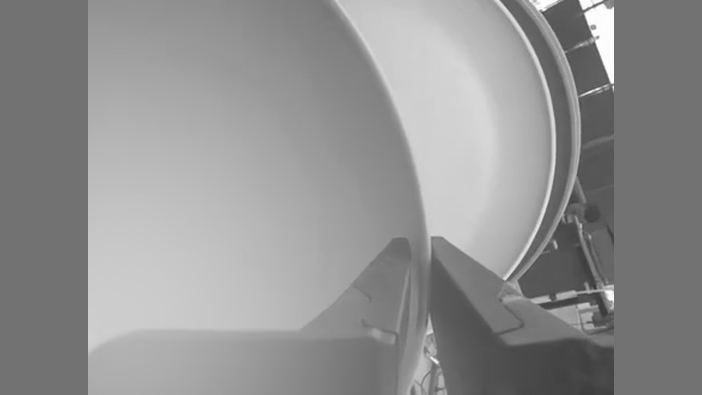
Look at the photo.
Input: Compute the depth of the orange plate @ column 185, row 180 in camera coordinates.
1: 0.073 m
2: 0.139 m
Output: 2
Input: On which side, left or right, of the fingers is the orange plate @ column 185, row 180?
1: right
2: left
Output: 2
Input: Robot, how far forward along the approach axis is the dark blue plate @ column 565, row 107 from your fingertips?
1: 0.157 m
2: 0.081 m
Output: 1
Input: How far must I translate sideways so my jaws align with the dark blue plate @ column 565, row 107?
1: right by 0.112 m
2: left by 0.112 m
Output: 1
